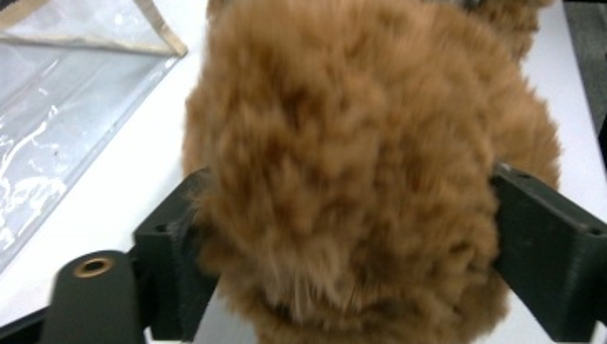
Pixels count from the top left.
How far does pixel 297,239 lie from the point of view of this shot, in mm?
72 millimetres
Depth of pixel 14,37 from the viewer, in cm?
34.3 centimetres
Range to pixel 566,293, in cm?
6.1 centimetres
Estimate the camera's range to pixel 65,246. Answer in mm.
205 millimetres
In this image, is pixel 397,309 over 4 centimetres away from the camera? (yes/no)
Yes
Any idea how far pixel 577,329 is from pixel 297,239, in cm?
5.4 centimetres
